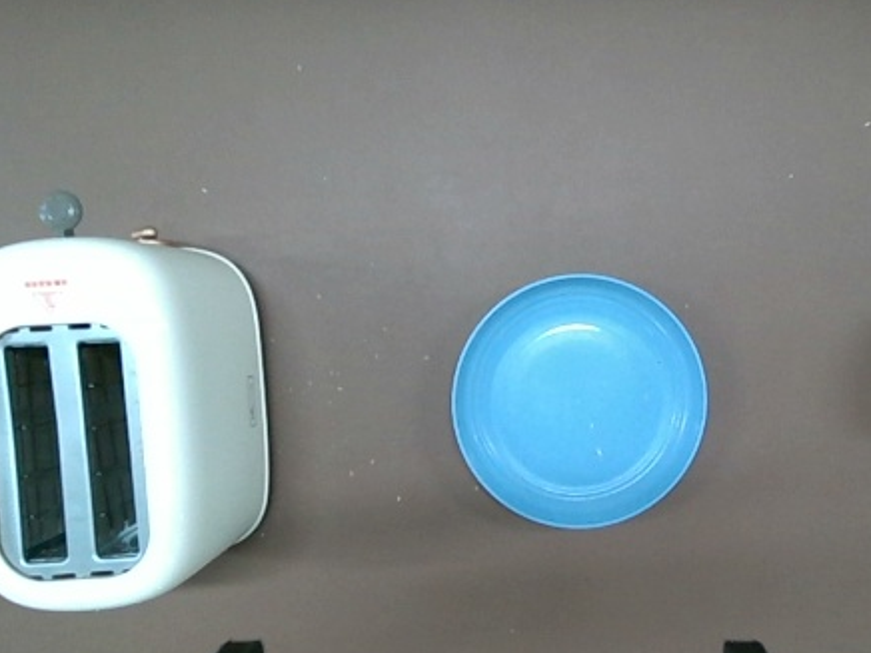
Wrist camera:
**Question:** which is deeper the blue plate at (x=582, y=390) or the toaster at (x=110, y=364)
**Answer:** The blue plate

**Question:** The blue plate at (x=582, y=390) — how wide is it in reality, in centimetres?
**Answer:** Approximately 19.8cm

